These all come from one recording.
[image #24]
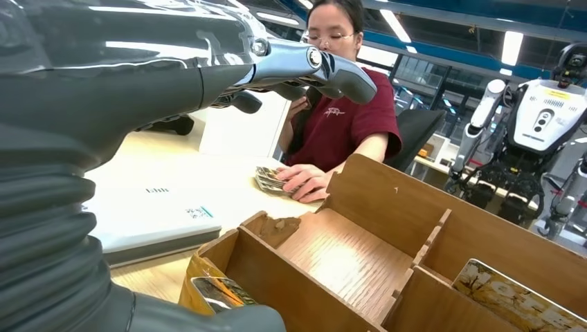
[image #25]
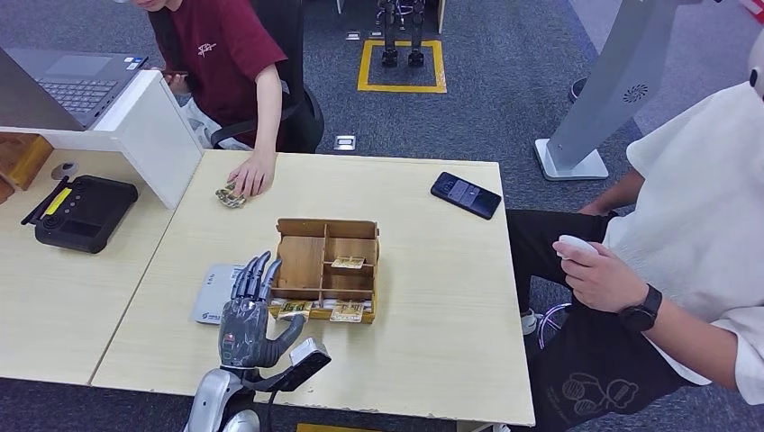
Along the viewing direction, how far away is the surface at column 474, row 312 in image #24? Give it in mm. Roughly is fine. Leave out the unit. 164
